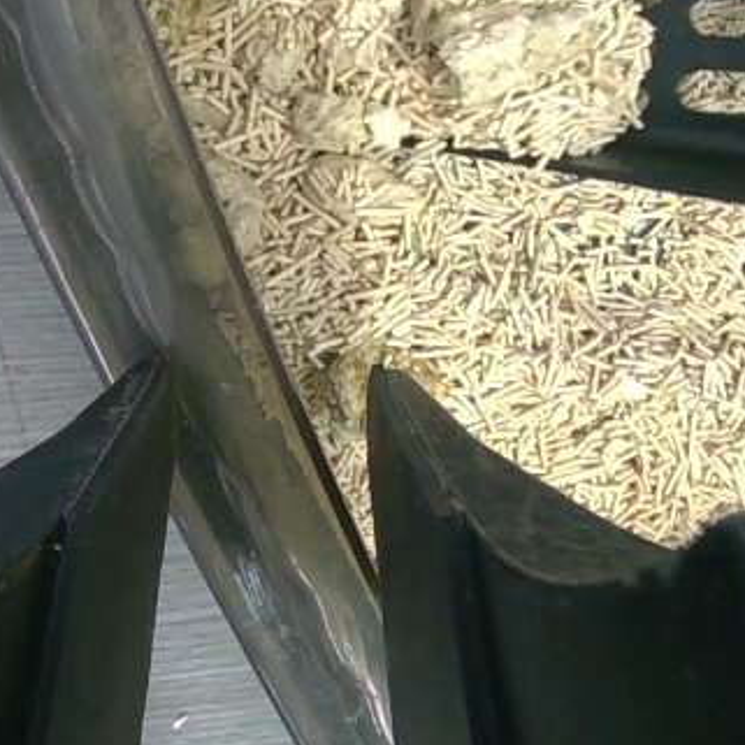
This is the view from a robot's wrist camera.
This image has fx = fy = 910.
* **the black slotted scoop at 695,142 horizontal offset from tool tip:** right: 8.9cm
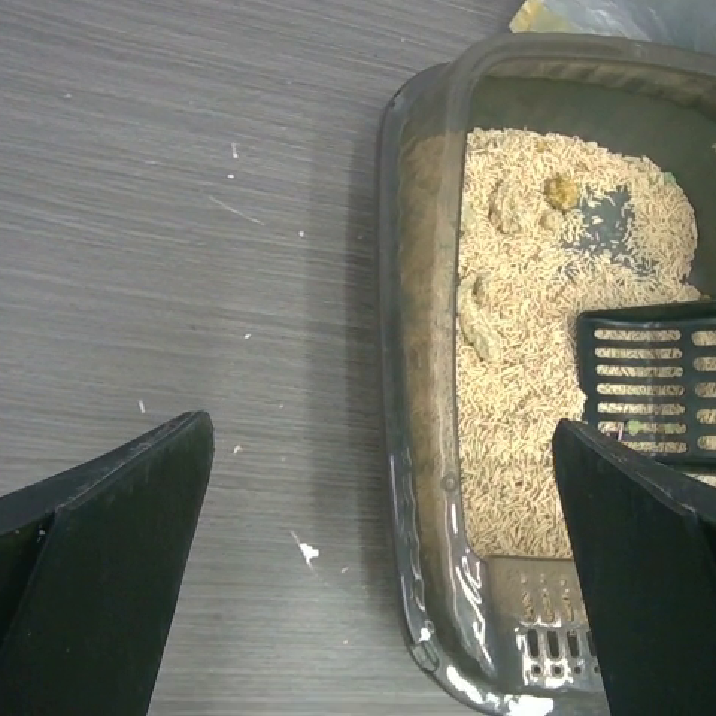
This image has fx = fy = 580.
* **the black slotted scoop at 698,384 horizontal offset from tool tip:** right: 18.8cm
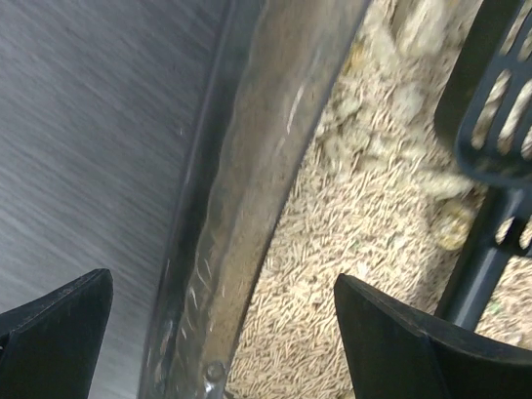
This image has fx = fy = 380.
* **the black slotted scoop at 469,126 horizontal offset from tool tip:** right: 10.4cm
